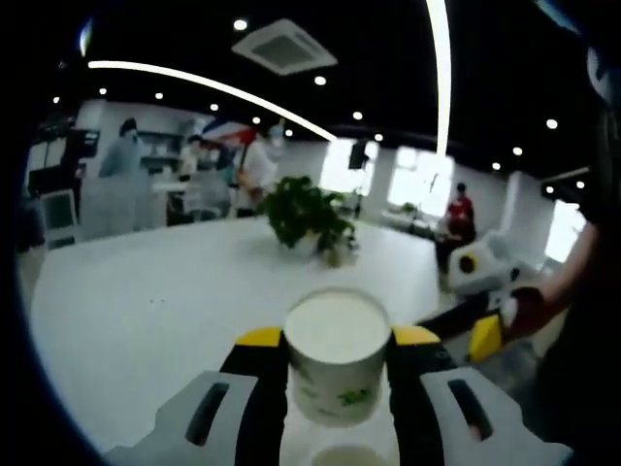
- the point at (442, 207) vs the thin white paper cup at (337, 355) nearer camera: The thin white paper cup at (337, 355)
- less depth (the point at (385, 181) vs the point at (331, 318)): The point at (331, 318)
- lens-to-point at (300, 154) distance: 5.78 m
